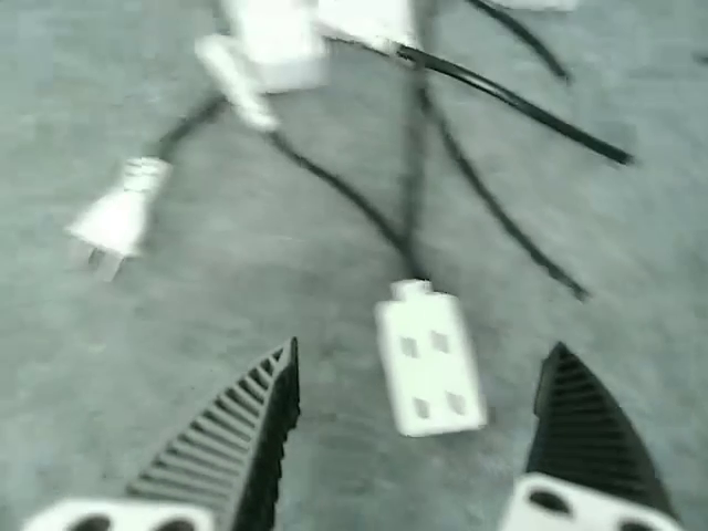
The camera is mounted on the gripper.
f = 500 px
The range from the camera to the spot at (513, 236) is 18.2 cm.
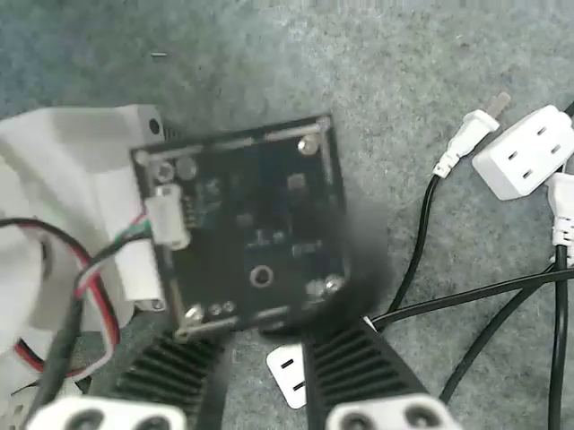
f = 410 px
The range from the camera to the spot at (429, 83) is 23.4 cm.
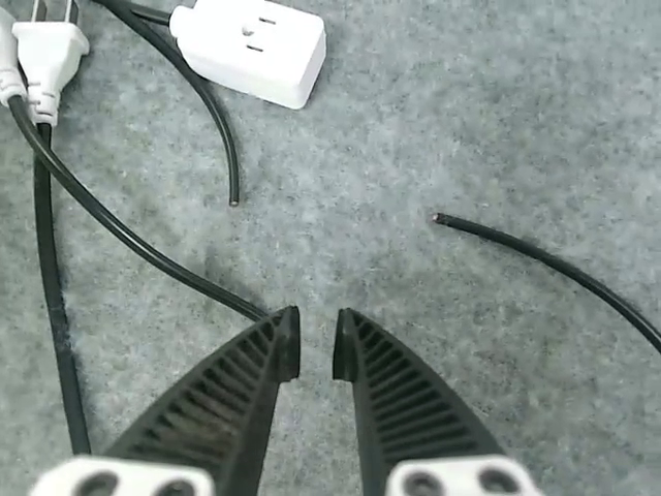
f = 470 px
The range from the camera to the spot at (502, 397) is 16.9 cm.
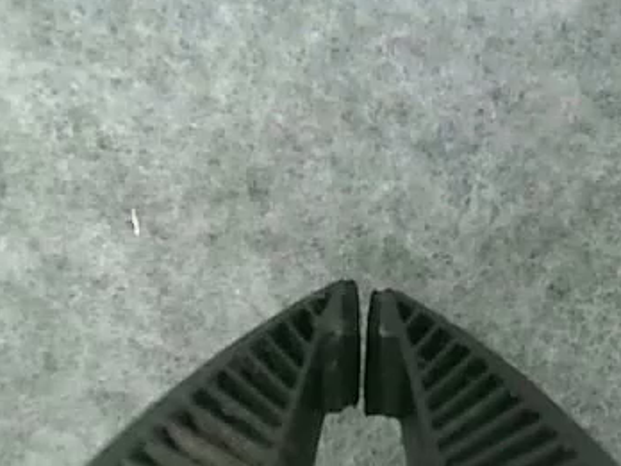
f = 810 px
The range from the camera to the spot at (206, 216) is 13.7 cm.
